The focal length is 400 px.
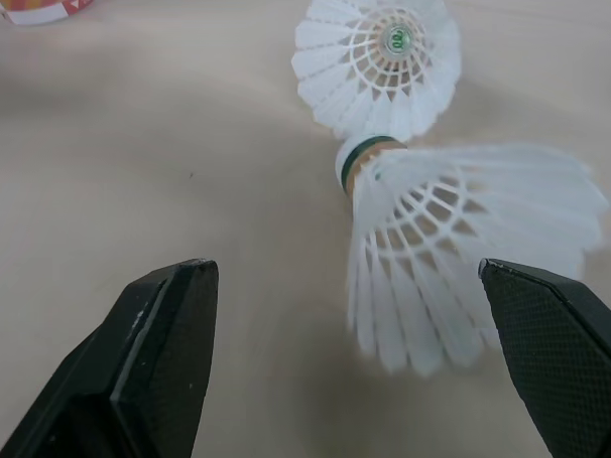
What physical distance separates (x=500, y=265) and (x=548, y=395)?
1.17 inches

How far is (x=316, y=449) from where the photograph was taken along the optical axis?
0.085 meters

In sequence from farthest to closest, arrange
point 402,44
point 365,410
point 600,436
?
point 402,44
point 365,410
point 600,436

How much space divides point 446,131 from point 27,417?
6.12 inches

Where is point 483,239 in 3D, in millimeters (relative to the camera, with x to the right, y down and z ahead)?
(56, 3, 121)

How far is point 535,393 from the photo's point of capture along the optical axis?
7.4cm

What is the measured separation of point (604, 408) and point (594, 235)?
0.069m

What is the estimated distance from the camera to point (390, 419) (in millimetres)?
90

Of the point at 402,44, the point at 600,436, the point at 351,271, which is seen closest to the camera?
the point at 600,436

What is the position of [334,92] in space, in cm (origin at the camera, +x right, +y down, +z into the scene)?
(1.2, -5.7, 16.3)

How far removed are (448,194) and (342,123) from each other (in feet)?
0.182

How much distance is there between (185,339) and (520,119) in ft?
0.492

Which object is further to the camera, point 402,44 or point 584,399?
point 402,44

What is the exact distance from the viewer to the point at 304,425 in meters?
0.089

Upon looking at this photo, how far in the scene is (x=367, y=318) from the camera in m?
0.109

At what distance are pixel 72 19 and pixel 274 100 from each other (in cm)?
19.1

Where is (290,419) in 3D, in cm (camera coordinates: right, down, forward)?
(-0.3, 4.4, 8.9)

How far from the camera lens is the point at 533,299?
0.251 feet

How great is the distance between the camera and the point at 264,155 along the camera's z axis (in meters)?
0.156

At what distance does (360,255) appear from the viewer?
120 mm

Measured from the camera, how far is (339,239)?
131 mm

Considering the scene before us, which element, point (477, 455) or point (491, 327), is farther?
point (491, 327)
